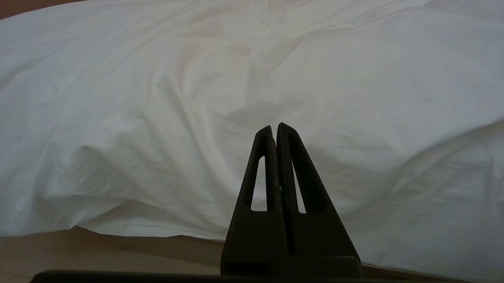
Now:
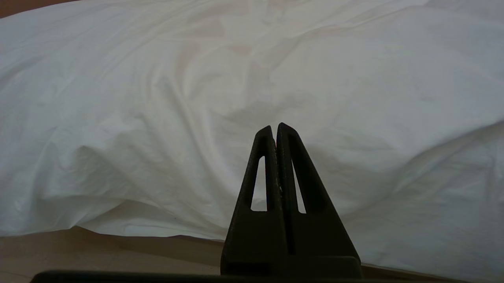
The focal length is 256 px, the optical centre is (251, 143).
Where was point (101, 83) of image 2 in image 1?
[102, 83]
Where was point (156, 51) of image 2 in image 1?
[157, 51]
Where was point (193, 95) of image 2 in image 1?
[193, 95]
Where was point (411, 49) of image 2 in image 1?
[410, 50]
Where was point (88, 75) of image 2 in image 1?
[89, 75]
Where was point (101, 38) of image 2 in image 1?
[102, 39]
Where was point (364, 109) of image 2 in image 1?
[364, 109]
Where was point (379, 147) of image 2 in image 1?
[378, 147]
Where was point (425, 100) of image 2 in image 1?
[423, 100]
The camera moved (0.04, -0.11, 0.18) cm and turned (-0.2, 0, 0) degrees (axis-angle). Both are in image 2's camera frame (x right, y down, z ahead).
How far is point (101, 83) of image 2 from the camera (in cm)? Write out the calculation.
Same point in image 1: (102, 83)
Lens distortion: small
With the camera's turn undone = (102, 83) rotated by (0.2, 0, 0) degrees = (102, 82)
Parallax in x = 102 - 101 = 1 px, too small to triangulate
Depth by eye ≈ 33.0 cm
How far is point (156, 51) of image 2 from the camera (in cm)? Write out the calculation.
Same point in image 1: (157, 51)
Lens distortion: small
With the camera's turn undone = (157, 51) rotated by (0.2, 0, 0) degrees = (157, 50)
Parallax in x = 157 - 156 = 1 px, too small to triangulate
Depth by eye ≈ 33.8 cm
